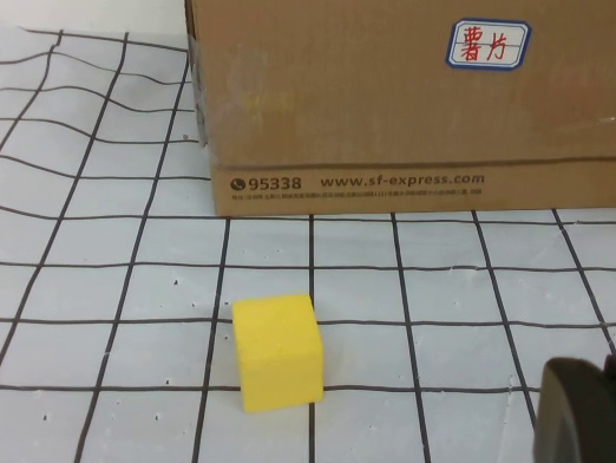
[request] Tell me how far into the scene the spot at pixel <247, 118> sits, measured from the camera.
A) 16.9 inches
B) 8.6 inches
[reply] A)
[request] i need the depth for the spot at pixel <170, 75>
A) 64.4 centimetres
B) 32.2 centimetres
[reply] A)
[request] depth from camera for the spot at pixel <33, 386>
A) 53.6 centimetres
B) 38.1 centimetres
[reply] B)
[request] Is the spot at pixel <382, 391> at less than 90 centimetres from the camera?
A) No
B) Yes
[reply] B)
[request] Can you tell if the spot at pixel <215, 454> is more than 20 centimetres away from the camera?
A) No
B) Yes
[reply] B)
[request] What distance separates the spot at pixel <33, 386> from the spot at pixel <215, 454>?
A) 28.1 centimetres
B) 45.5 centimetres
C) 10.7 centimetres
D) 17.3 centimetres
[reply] C)
